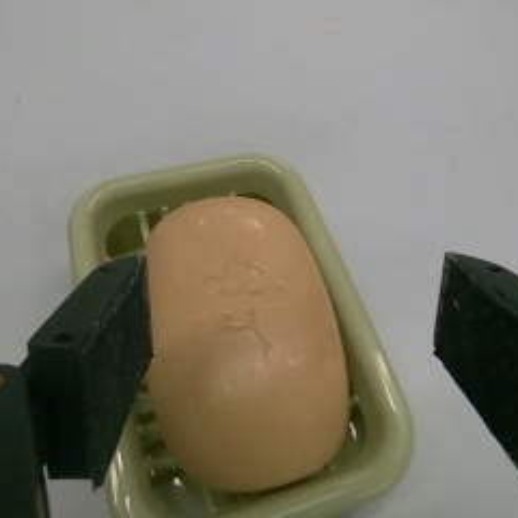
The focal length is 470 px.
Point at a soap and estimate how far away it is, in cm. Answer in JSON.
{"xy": [247, 357], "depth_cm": 12.1}
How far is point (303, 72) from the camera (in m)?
0.250
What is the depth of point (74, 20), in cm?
26.1
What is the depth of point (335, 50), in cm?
26.1
